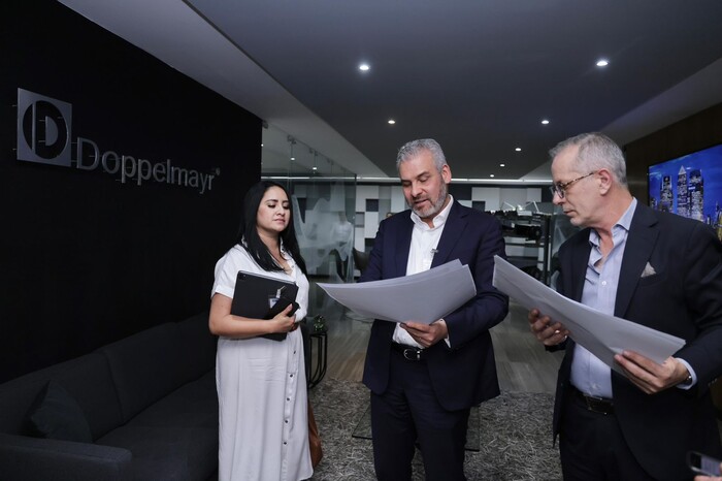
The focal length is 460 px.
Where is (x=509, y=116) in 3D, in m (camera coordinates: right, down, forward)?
(1.72, -1.45, 5.38)

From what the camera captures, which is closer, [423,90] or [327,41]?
[327,41]

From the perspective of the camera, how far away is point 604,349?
3.90ft

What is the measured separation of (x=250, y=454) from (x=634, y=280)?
5.66 ft

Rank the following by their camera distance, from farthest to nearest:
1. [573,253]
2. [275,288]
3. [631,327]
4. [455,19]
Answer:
1. [455,19]
2. [275,288]
3. [573,253]
4. [631,327]

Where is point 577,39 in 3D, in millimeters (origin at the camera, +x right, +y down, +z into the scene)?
(1474, -1369, 3154)

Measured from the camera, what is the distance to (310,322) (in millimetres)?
5301

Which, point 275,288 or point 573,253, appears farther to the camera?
point 275,288

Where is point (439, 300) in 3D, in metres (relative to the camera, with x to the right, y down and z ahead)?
(0.25, 0.19, 1.49)

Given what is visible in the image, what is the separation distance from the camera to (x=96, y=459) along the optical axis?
1802 millimetres

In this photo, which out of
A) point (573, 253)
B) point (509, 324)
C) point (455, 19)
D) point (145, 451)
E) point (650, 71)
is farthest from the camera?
point (509, 324)

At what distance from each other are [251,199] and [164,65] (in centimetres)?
212

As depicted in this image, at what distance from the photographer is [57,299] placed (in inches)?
105

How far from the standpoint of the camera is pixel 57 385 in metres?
2.25

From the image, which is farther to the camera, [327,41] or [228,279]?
[327,41]

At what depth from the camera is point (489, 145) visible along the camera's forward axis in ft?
24.1

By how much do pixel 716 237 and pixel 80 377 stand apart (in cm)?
292

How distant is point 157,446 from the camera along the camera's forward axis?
8.05ft

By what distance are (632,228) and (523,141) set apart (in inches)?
236

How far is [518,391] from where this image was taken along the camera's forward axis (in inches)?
183

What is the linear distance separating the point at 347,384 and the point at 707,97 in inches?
180

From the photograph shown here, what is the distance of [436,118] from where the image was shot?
5520 millimetres

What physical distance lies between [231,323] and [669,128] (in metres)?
6.09
